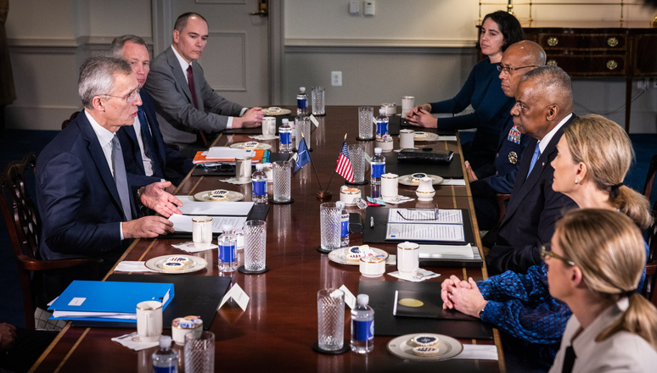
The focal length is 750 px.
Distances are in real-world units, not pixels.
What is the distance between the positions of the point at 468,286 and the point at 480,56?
5394 millimetres

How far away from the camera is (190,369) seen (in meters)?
1.58

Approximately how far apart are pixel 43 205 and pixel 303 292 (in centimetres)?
115

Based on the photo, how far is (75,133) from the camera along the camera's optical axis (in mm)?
2824

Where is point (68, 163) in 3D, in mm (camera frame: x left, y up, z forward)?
(945, 85, 2711)

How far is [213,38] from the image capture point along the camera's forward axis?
7629mm

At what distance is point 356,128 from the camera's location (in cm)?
470

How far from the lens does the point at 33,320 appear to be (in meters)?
2.76

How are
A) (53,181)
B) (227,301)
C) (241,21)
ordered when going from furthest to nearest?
(241,21) → (53,181) → (227,301)

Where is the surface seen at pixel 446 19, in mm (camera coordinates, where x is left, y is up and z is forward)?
(-1186, 1679, 7477)

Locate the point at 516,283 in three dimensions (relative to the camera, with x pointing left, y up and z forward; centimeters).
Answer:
(-54, -28, 216)

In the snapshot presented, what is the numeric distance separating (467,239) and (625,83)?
231 inches

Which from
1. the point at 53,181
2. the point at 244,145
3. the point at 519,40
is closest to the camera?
the point at 53,181

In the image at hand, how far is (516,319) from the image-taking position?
1.99 metres

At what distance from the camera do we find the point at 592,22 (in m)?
7.40

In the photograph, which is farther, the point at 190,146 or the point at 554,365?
the point at 190,146

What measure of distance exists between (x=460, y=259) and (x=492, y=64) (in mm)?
2752

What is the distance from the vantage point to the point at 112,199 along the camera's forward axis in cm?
290

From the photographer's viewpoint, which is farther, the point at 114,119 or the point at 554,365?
the point at 114,119

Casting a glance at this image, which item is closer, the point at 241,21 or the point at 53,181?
the point at 53,181

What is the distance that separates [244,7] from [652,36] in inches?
155

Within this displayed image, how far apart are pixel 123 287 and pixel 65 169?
0.83 meters

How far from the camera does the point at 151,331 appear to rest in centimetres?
179
